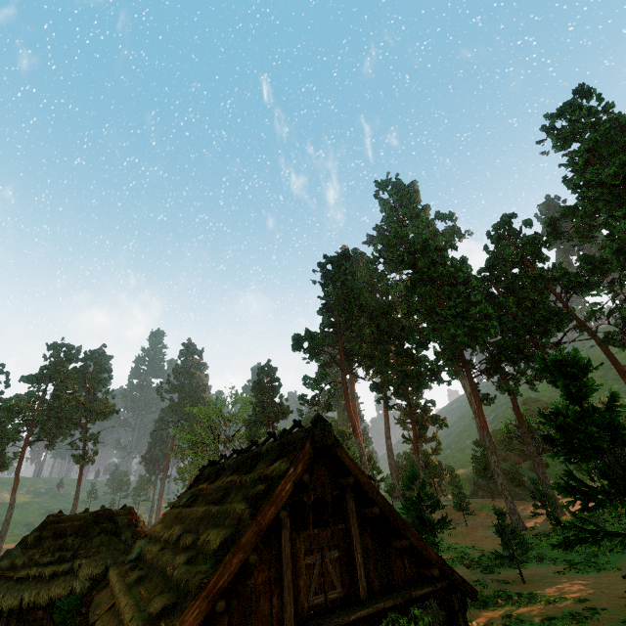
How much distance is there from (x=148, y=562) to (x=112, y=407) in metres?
62.7

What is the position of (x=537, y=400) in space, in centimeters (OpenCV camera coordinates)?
(4068, 1586, 5672)

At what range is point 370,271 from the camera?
178 ft

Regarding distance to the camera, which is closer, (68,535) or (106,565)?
(106,565)

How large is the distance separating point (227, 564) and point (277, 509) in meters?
1.41

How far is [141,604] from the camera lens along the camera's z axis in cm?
750

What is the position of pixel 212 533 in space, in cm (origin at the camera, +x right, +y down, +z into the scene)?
(-242, 533, 756)

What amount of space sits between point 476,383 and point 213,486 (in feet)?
91.8

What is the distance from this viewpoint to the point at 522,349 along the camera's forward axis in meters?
30.7

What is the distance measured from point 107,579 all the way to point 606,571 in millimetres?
25476

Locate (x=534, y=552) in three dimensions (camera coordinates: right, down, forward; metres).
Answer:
(15.65, 16.89, 22.11)

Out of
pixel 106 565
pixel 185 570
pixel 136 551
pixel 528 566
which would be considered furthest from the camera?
pixel 528 566

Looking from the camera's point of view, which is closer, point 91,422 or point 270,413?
point 270,413

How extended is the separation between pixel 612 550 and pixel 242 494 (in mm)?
23635

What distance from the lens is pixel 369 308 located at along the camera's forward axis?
4056cm

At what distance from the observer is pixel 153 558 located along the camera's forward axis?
10000mm

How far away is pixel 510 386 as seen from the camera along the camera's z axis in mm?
31406

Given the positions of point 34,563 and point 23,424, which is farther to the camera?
point 23,424

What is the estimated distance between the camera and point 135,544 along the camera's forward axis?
14.0 metres

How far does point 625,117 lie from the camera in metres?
35.6

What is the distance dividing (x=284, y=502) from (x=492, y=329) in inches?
1073

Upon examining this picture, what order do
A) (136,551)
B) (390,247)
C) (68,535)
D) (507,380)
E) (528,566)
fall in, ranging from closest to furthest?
(136,551)
(68,535)
(528,566)
(507,380)
(390,247)

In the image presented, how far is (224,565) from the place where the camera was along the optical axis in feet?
20.5
